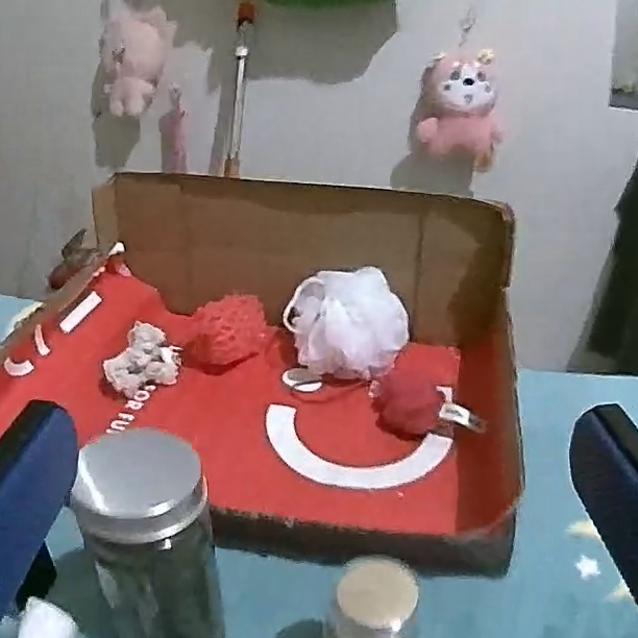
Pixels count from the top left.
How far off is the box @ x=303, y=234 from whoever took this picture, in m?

I'd estimate 0.548 m.

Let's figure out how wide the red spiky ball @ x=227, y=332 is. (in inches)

2.9 in

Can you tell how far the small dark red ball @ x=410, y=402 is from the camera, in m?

Roughly 0.440 m.

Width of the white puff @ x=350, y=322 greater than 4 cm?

yep

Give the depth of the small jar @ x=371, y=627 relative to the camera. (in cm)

The camera is 22.1 cm from the small jar @ x=371, y=627.

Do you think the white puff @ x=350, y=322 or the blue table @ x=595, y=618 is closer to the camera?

The nearer one is the blue table.

